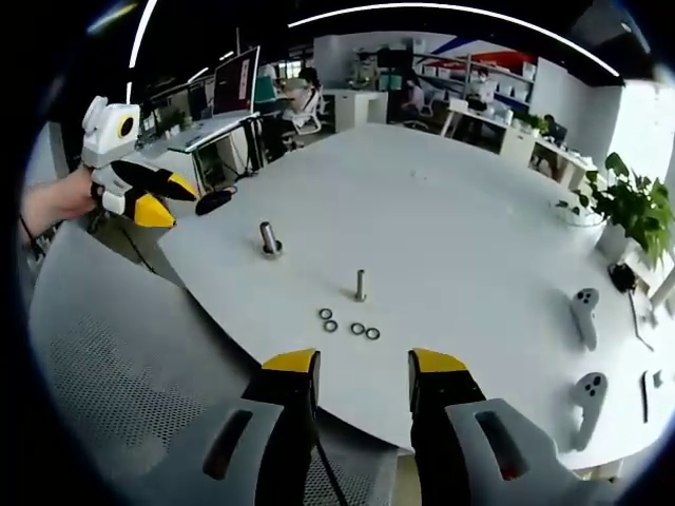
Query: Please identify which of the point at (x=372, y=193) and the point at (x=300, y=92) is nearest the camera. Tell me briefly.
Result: The point at (x=372, y=193), I think.
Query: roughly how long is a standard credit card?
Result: about 8.6 cm
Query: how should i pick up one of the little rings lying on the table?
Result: pinch it gently by its edges
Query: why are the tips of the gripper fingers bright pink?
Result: they aren't pink, they're yellow
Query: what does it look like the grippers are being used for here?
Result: probably fitting small rings onto upright posts
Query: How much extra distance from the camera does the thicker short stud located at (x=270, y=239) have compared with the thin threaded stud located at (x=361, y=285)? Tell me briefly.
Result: Around 2.2 inches deeper.
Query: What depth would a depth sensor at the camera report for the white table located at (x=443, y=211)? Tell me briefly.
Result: Around 18.4 inches.
